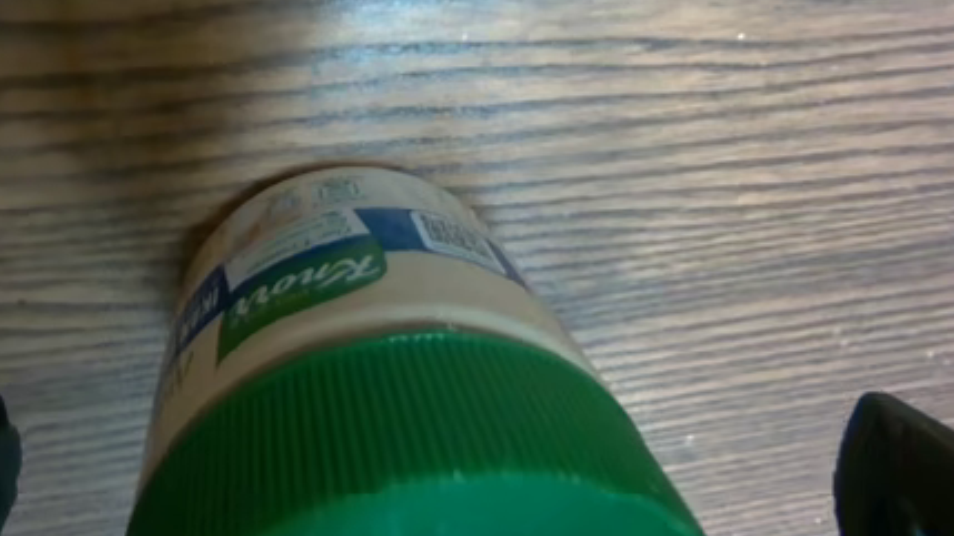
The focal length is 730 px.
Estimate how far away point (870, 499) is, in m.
0.086
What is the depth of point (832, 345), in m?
0.173
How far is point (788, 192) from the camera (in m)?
0.156
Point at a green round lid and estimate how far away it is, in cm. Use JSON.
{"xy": [419, 459], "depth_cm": 6.5}
